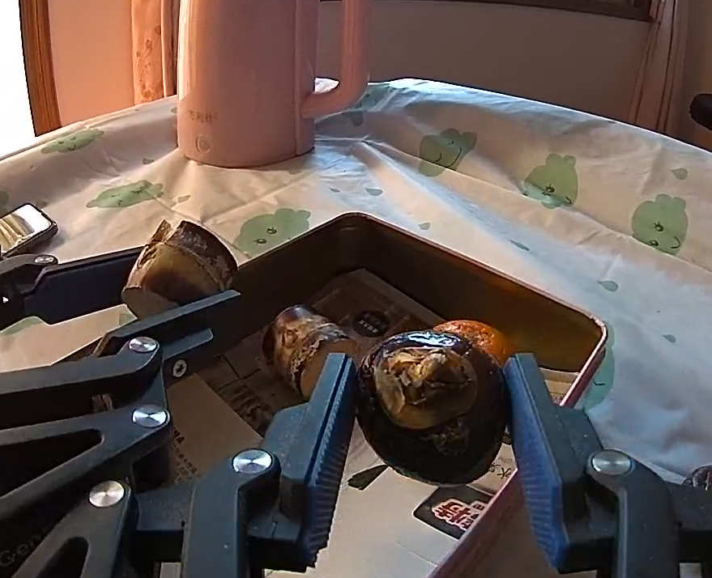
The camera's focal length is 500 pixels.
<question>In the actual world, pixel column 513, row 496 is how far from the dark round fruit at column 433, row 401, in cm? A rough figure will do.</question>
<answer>Roughly 6 cm in a straight line.</answer>
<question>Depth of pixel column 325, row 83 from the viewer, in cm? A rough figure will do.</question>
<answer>44 cm from the camera.</answer>
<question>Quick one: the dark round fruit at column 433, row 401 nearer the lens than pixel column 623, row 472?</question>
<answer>no</answer>
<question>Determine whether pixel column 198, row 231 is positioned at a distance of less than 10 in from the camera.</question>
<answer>yes</answer>
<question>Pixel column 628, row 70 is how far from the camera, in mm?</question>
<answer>The camera is 1799 mm from pixel column 628, row 70.</answer>
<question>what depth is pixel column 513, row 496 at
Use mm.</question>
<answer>It's roughly 138 mm from the lens.</answer>
